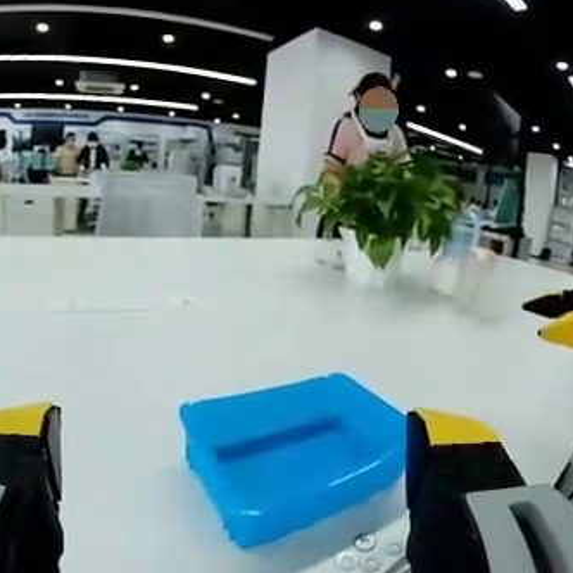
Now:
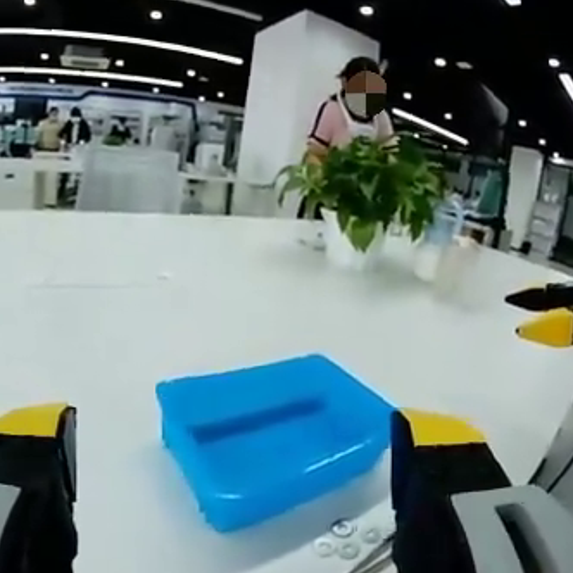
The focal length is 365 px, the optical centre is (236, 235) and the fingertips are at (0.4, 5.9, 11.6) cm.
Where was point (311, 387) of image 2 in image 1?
[333, 405]
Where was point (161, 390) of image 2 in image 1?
[184, 412]
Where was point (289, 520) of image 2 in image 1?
[311, 535]
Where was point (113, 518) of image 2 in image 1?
[137, 535]
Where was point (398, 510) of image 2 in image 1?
[412, 509]
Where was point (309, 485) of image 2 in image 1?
[331, 500]
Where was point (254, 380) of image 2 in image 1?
[276, 400]
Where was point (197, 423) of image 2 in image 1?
[221, 444]
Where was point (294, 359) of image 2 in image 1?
[316, 379]
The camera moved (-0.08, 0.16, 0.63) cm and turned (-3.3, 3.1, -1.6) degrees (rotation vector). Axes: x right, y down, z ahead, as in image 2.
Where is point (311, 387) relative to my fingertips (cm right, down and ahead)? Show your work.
Match in image 1: (333, 405)
Lens distortion: too large to triangulate
Depth by eye: about 33.0 cm
Right of the camera: about 7.4 cm
Down from the camera: about 14.9 cm
Offset = (right, down, depth) - fingertips = (7.4, 14.9, 33.0) - (0.4, 5.9, 11.6) = (7.0, 9.0, 21.4) cm
If I closed now, would that point be between the fingertips? no
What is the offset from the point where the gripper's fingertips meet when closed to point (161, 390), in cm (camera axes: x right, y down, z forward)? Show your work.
Match in image 1: (184, 412)
Lens distortion: too large to triangulate
Depth by eye: about 25.6 cm
Right of the camera: about -5.7 cm
Down from the camera: about 11.8 cm
Offset = (right, down, depth) - fingertips = (-5.7, 11.8, 25.6) - (0.4, 5.9, 11.6) = (-6.1, 5.9, 14.0) cm
If I closed now, would that point be between the fingertips? no
